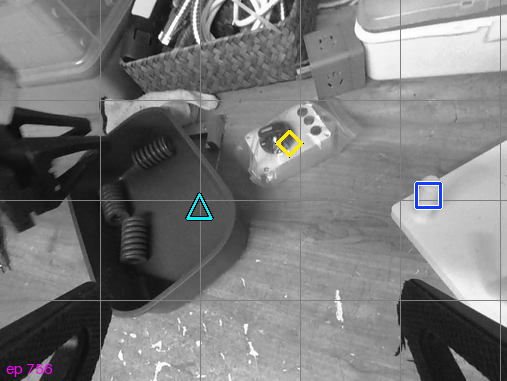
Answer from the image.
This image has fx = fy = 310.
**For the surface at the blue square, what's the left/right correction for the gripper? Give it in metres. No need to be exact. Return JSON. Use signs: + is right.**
{"right_m": 0.13}

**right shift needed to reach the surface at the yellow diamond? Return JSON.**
{"result": true}

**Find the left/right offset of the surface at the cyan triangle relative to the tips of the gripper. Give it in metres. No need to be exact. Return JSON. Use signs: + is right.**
{"right_m": -0.07}

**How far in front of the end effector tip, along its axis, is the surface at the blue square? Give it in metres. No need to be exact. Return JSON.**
{"result_m": 0.14}

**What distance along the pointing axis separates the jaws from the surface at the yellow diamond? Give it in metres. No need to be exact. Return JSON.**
{"result_m": 0.24}

